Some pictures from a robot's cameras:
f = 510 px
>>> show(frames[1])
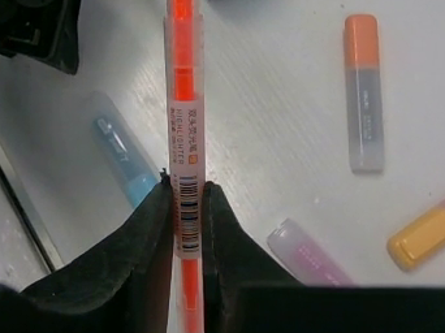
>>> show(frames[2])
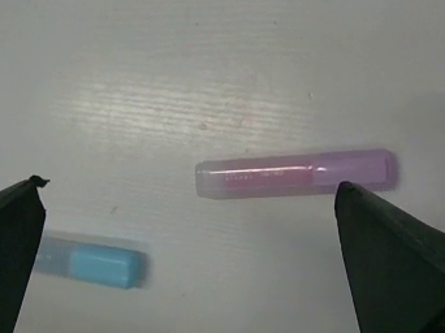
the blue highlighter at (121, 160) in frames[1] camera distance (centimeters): 36
